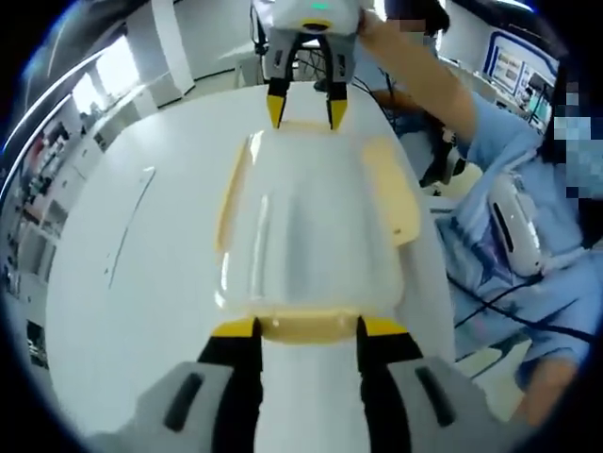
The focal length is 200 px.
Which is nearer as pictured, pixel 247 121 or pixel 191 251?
pixel 191 251

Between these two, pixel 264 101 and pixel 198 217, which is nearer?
pixel 198 217

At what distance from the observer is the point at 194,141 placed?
1.332ft

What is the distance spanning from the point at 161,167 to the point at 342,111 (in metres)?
0.421

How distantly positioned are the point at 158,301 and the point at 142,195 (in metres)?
0.255

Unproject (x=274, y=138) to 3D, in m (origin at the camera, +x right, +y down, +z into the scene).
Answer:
(-0.035, -0.095, 0.201)

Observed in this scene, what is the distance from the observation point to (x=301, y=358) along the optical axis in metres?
0.182

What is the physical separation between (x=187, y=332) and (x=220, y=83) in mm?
3916

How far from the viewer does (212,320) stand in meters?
0.204

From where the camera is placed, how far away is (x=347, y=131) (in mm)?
382

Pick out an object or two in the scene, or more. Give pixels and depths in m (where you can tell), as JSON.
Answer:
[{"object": "yellow end latch", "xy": [309, 326], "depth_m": 0.105}, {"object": "storage box", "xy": [311, 236]}]

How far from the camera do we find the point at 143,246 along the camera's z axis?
0.850ft

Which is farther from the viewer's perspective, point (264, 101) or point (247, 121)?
point (264, 101)

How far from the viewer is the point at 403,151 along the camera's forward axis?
346 mm

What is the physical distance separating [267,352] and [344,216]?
17.2cm

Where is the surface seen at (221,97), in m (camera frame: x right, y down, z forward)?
(-0.299, -0.451, 0.549)

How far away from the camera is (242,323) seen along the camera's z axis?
0.309ft

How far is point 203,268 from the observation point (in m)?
0.240
